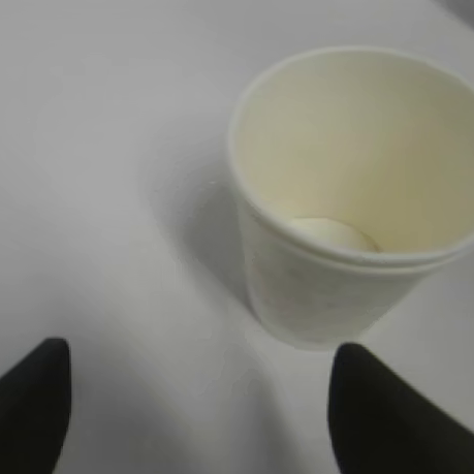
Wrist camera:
> End effector frame, image vertical: up or down toward the cup?
Up
> so is the cup left of the tool tip or what
No
> What's the forward offset of the cup from the fingertips along the tool axis?
Approximately 90 millimeters
